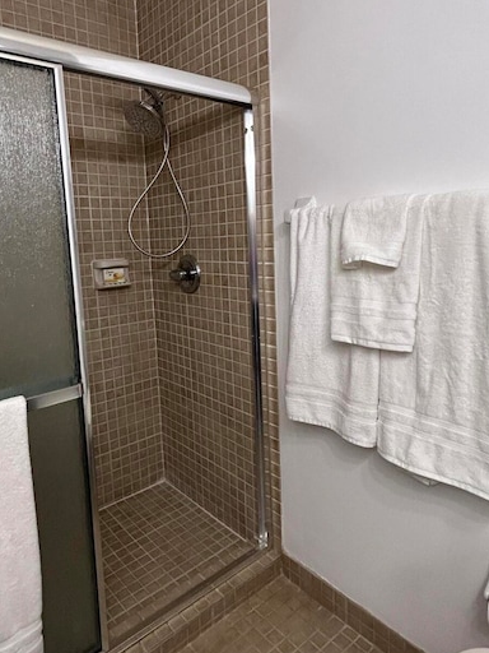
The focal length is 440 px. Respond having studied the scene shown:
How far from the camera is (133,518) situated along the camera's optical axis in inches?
77.9

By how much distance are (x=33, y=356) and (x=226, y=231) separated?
0.83 meters

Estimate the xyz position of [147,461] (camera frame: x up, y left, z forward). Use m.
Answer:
(-0.65, 0.48, 2.18)

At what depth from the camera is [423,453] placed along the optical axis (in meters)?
1.08

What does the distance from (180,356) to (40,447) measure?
0.97 m

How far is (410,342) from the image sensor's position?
1.05 m

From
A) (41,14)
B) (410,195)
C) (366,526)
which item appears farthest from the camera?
(41,14)

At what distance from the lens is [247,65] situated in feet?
4.60

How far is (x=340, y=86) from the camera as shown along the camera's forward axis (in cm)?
116

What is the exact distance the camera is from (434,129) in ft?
3.30

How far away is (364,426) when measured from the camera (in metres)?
1.18

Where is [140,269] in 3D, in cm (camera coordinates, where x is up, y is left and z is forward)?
(27, 49, 202)

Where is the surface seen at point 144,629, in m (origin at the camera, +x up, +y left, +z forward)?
(-0.88, 0.30, 1.34)

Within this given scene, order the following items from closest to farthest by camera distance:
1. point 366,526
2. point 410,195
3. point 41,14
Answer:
point 410,195 < point 366,526 < point 41,14

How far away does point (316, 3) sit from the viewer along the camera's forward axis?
3.85 feet

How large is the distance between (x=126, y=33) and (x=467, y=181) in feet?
5.41

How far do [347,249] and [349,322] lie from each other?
0.61 ft

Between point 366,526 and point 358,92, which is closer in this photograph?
point 358,92

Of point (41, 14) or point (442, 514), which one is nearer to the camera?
point (442, 514)

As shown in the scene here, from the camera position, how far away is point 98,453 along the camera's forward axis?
6.58ft

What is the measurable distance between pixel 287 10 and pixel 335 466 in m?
1.37

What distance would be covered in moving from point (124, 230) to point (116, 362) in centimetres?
61

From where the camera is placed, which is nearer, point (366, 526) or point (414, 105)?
point (414, 105)
